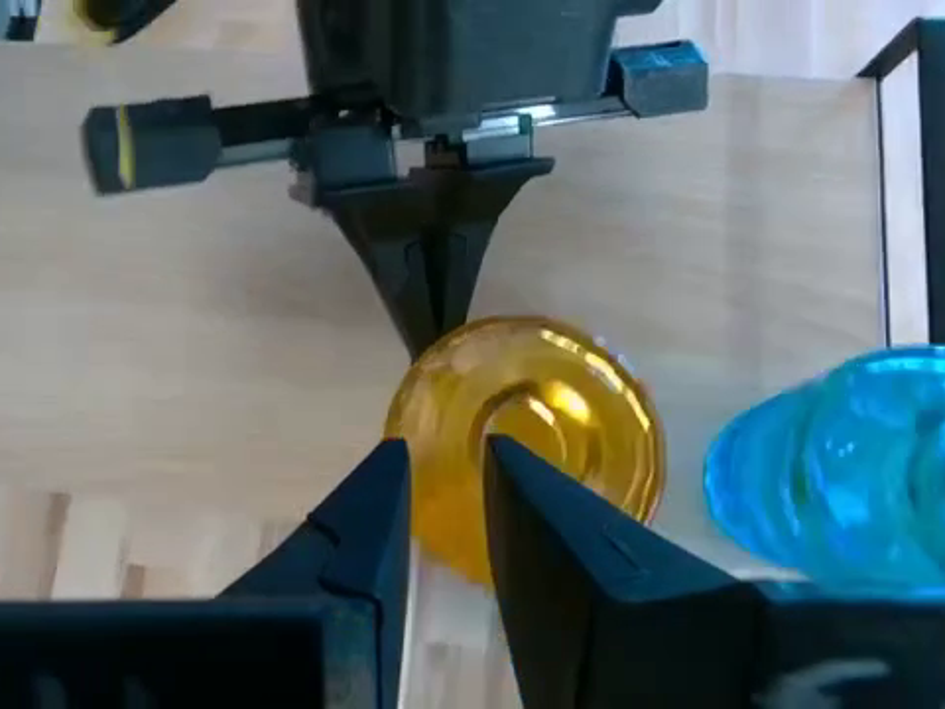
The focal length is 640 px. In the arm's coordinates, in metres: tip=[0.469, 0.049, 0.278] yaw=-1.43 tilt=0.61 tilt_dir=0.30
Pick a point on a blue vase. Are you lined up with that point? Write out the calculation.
Blue vase: at (851, 469)
Where the gripper would land if lowered vertically: (450, 490)
Gap right in the image ≈ 0.099 m
Gap up in the image ≈ 0.003 m
Image right, in the arm's axes = (cos(yaw), sin(yaw)) = (cos(-1.43), sin(-1.43)) = (0.140, -0.990)
Image up, in the arm's axes = (-sin(yaw), cos(yaw)) = (0.990, 0.140)
Move = gap right · image right + gap up · image up = 0.099 · (0.140, -0.990) + 0.003 · (0.990, 0.140) = (0.017, -0.098) m
Target = tip + move = (0.469, 0.049) + (0.017, -0.098) = (0.486, -0.049) m
Length of the move = √(0.017² + (-0.098)²) = 0.099 m
Lined up (within 0.02 m)? 0.099 ≥ 0.02, so no
